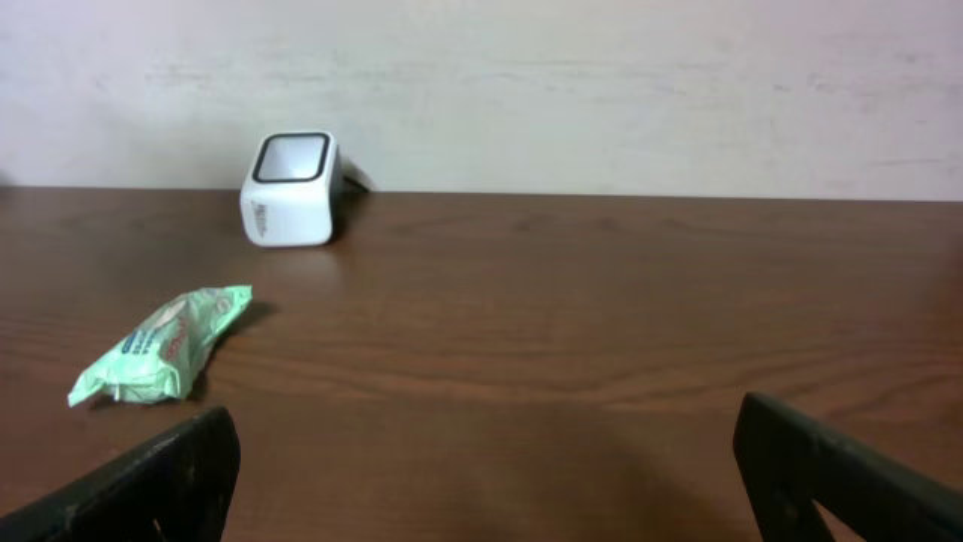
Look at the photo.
Is the white barcode scanner closer to the image's left edge than to its right edge?
=> yes
In the horizontal range covered by the green packet at (145, 374) and the white barcode scanner, is the green packet at (145, 374) at the right or left end?
=> left
If they were matching objects, which would take up fewer pixels in this wrist-camera shot, the white barcode scanner or the green packet at (145, 374)?
=> the white barcode scanner
Does reaching the white barcode scanner with the camera take a longer move than reaching the green packet at (145, 374)?
=> yes
